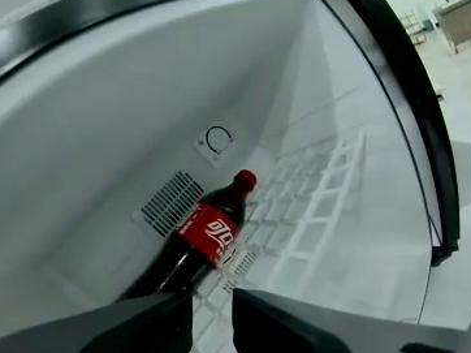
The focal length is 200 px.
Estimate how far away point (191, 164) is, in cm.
28.4
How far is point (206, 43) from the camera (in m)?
0.091
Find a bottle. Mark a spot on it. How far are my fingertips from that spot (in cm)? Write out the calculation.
Where the fingertips would meet: at (222, 281), depth ≈ 11.0 cm
Bottle: at (199, 242), depth ≈ 19.2 cm
Forward = object depth − fingertip depth = 19.2 − 11.0 = 8.2 cm
Right of the fingertips ≈ -1.7 cm
Down from the fingertips ≈ -0.1 cm
Distance = √(forward² + right² + down²) = √(8.2² + (-1.7)² + (-0.1)²) = 8.4 cm
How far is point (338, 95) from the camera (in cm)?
19.0
